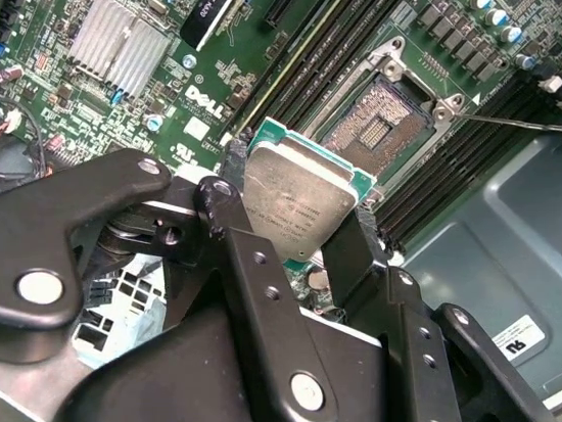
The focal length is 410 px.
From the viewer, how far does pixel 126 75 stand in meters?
0.237

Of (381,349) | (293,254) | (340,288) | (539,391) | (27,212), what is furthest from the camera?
(539,391)

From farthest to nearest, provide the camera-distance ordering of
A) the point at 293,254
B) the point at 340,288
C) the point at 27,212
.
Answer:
the point at 293,254 → the point at 340,288 → the point at 27,212

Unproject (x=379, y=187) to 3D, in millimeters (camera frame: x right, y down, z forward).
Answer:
(70, -17, 292)

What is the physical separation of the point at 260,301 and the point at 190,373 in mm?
18

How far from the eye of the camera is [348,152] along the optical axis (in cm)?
27.4

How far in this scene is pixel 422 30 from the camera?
0.241 m

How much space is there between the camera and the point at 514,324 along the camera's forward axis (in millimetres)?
223

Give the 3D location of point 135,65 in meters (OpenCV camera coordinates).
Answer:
(-0.086, -0.086, 0.235)

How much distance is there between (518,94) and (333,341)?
0.249 metres

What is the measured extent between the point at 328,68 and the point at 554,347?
191mm

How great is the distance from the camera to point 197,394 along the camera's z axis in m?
0.061

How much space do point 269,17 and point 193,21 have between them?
0.227 feet

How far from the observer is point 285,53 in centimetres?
24.1

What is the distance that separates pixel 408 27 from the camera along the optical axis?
9.42 inches

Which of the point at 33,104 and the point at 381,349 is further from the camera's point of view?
the point at 33,104

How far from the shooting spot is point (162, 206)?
103 millimetres

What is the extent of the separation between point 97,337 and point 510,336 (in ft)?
0.820

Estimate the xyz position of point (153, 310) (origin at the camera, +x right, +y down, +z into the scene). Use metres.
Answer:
(-0.090, 0.070, 0.281)

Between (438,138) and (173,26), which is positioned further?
(438,138)

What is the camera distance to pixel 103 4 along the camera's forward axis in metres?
0.216

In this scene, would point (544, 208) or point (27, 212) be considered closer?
point (27, 212)
